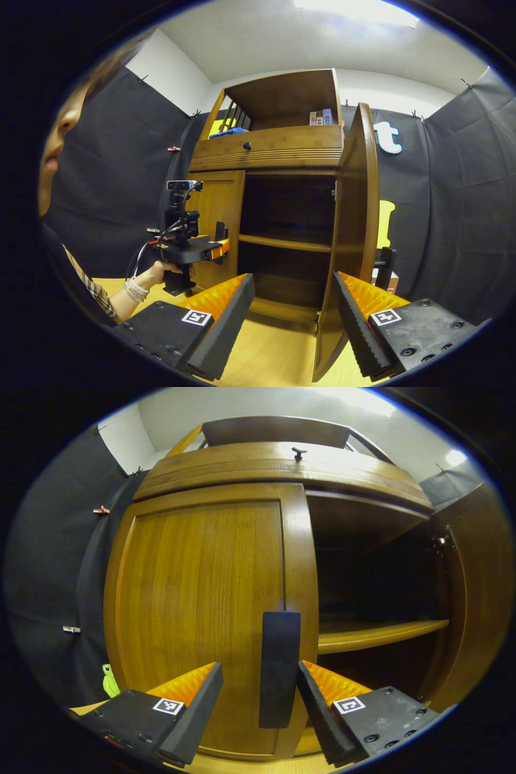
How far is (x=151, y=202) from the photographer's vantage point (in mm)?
1047

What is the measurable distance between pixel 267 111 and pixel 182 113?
878 mm

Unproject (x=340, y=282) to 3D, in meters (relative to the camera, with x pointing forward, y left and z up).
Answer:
(0.108, -0.062, -0.081)

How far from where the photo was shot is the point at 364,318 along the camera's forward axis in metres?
0.06

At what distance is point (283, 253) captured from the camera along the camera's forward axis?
0.74 metres

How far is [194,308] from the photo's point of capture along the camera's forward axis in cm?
8.0

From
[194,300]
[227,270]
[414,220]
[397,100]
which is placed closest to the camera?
[194,300]

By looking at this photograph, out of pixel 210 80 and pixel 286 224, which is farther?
pixel 210 80

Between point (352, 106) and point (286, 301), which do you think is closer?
point (286, 301)

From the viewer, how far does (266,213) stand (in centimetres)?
79.9

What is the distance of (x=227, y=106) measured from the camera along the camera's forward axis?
1382mm

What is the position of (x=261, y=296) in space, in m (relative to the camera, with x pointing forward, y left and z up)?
(0.601, 0.009, -0.485)

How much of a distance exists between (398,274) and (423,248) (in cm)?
23.5

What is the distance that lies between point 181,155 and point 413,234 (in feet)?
5.73

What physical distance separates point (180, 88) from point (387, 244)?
263.6 cm

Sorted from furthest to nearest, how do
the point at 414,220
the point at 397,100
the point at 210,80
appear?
the point at 210,80
the point at 397,100
the point at 414,220

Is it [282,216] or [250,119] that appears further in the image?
[250,119]

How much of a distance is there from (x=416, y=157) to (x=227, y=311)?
1211 millimetres

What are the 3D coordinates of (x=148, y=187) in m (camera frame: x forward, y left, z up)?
(1.038, 0.783, 0.049)

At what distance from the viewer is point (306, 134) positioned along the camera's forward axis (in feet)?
1.51

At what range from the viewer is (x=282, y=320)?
470 mm

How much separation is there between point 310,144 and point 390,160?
0.71 metres

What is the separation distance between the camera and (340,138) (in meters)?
0.41
